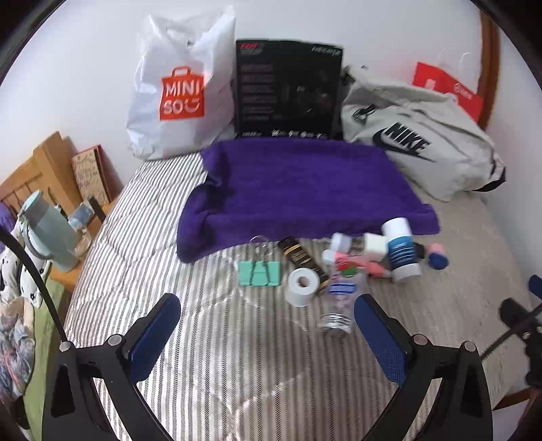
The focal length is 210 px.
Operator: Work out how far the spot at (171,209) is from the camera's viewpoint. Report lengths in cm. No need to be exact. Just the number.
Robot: 30
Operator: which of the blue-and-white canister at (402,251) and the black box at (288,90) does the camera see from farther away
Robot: black box
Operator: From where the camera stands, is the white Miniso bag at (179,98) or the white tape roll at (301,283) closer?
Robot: white tape roll
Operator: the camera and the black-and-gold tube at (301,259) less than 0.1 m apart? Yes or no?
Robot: No
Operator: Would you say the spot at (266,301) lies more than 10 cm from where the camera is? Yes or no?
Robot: Yes
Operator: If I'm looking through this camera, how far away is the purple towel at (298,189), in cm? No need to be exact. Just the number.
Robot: 31
